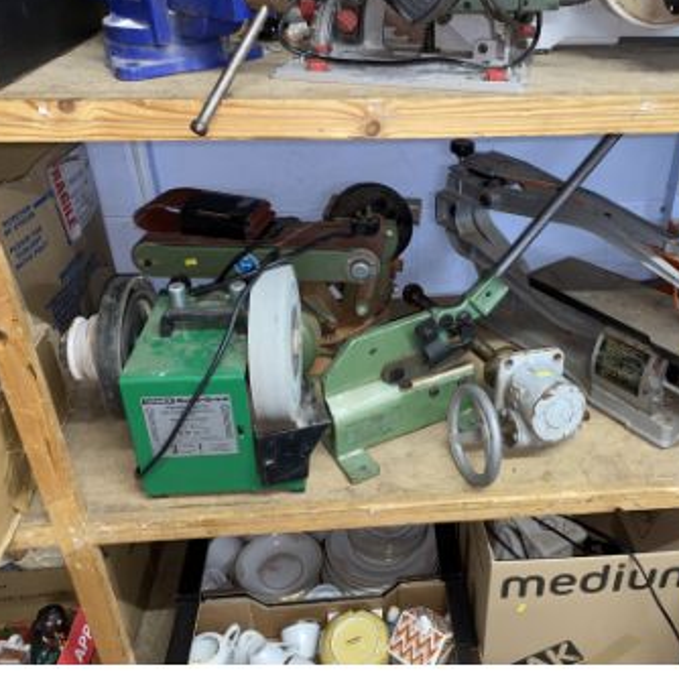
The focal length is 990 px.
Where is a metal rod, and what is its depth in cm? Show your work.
Location: (556, 204)
Opposite edges: (484, 279), (614, 135)
Apparent size = sqrt((614 - 484)^2 + (279 - 135)^2) = 194 px
Real size: about 33.9 cm
Depth = focal length * real size / apparent size = 990 * 33.9 / 194 = 173.0 cm
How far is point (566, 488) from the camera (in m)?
1.749
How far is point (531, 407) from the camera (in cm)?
171.6
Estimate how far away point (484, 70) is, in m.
1.457
